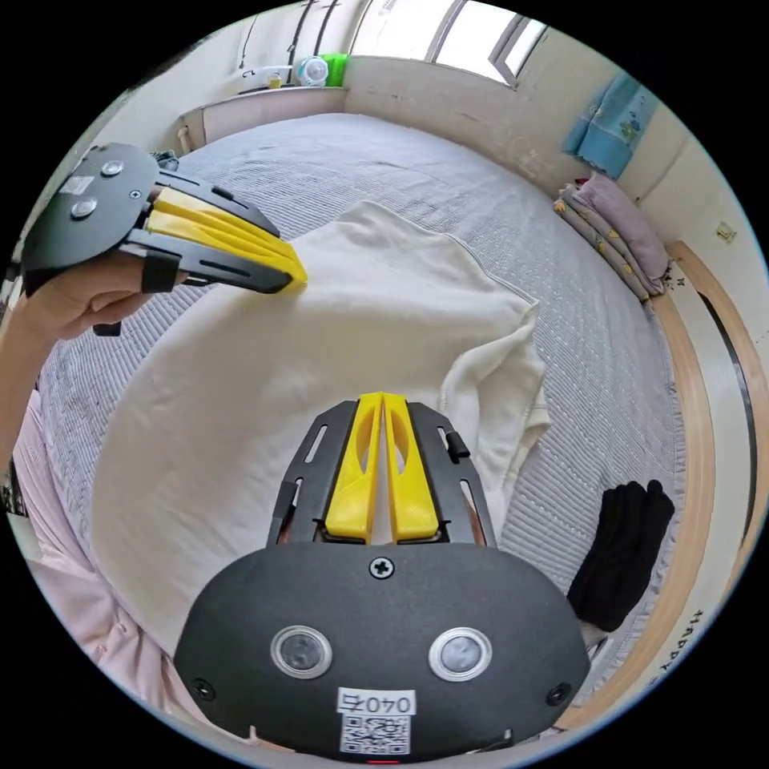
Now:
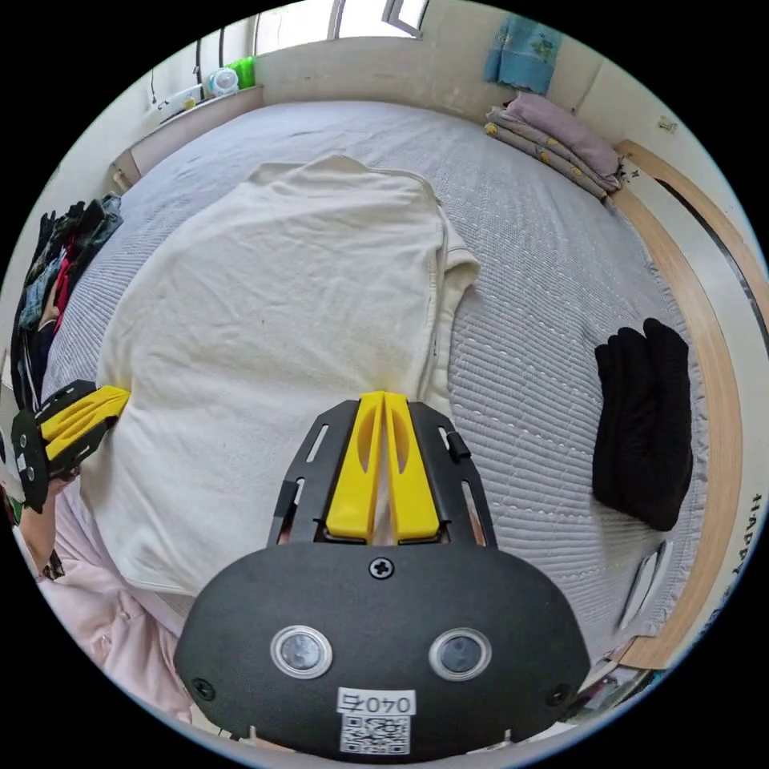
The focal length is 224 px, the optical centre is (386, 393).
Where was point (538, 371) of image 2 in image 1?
[559, 519]
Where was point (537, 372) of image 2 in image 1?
[558, 521]
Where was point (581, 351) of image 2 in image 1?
[594, 498]
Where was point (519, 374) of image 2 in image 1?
[546, 524]
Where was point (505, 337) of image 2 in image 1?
[546, 492]
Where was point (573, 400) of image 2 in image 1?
[575, 540]
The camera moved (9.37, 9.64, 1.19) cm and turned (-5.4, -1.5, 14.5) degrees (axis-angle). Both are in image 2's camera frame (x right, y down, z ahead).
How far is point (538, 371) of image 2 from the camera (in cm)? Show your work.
Same point in image 1: (559, 519)
Lens distortion: too large to triangulate
Estimated depth ≈ 18.8 cm
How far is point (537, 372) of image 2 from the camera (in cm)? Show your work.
Same point in image 1: (558, 521)
Lens distortion: too large to triangulate
Estimated depth ≈ 18.7 cm
